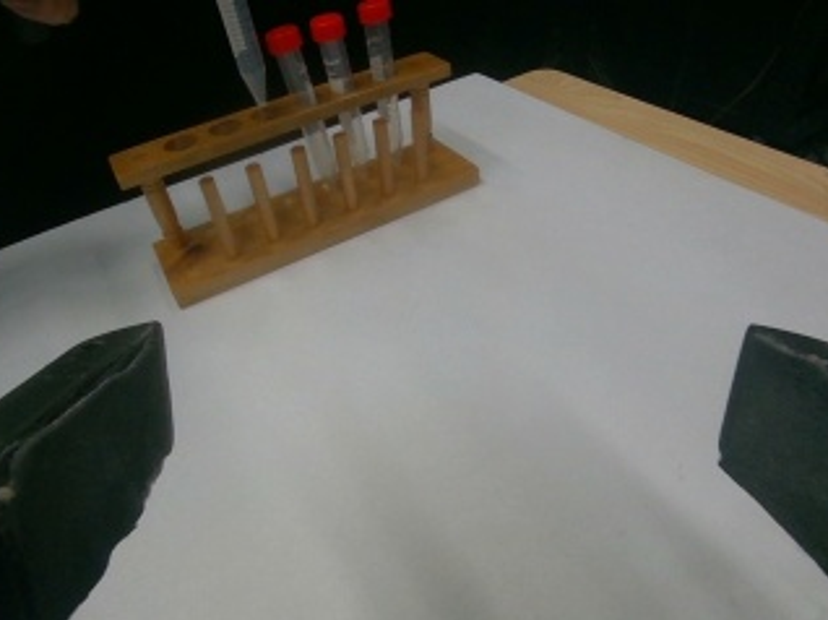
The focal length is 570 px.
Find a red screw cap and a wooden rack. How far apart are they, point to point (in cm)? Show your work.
Red screw cap: pixel (282, 37), depth ≈ 34.8 cm
Wooden rack: pixel (248, 240), depth ≈ 39.3 cm
Offset in the image plane ≈ 12.4 cm
Depth offset = 39.3 - 34.8 = 4.5 cm
Straight-line distance = √(offset in the image plane² + depth offset²) = √(12.4² + 4.5²) = 13.2 cm
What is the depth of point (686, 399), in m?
0.276
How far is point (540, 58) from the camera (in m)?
1.501
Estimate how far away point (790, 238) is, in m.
0.351
